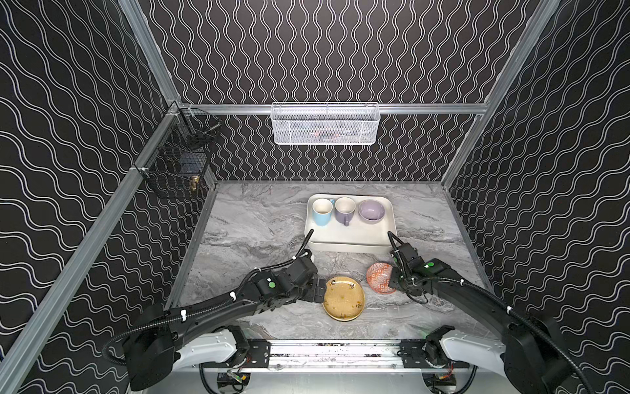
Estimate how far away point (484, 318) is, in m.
0.485
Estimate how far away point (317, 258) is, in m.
0.973
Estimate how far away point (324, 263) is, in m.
0.957
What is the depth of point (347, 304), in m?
0.837
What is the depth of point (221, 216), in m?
1.102
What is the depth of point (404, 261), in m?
0.693
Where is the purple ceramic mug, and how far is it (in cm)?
(345, 206), 108.4 cm
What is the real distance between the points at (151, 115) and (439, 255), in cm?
117.6
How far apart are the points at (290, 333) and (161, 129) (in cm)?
81.4
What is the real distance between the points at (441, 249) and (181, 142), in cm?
114.6
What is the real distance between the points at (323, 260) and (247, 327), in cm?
35.2
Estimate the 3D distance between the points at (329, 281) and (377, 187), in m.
0.559
